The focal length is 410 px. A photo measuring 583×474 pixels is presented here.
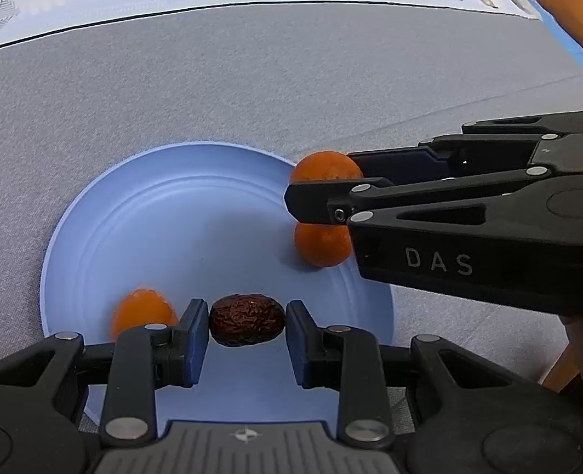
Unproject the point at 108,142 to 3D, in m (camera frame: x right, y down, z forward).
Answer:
(-0.128, -0.066, 0.261)

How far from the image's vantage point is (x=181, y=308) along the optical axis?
0.218m

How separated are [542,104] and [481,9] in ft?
1.021

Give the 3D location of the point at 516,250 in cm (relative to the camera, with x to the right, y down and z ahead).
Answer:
(5.1, 0.4, 8.2)

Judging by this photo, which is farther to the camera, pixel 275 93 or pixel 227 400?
pixel 275 93

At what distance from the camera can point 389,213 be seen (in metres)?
0.115

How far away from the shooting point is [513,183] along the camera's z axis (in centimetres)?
11.1

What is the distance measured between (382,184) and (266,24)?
0.327 metres

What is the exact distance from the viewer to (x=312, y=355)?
0.340 feet

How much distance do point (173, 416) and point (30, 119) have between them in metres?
0.229

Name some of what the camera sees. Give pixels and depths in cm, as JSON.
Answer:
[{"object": "light blue plate", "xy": [163, 217], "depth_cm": 24.0}, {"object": "dark red date", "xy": [246, 319], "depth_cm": 14.1}]

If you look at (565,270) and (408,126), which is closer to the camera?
(565,270)

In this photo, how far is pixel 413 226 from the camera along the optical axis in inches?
4.09

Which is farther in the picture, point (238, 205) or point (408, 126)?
point (408, 126)

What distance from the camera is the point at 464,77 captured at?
486 millimetres

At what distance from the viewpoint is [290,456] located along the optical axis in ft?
0.187

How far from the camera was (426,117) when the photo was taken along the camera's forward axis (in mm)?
397

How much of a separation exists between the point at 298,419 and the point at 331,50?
0.361 m
